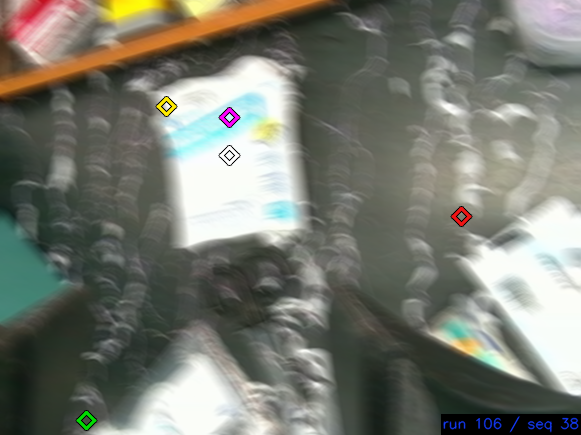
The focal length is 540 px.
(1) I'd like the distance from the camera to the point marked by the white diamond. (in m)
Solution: 0.342
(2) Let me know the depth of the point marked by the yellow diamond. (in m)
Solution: 0.359
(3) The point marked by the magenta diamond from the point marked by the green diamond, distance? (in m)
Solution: 0.266
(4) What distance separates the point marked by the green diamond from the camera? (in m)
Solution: 0.407
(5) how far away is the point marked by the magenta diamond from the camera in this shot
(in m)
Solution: 0.341
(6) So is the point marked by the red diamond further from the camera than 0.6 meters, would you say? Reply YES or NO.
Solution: NO
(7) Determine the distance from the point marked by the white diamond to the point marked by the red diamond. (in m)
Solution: 0.144
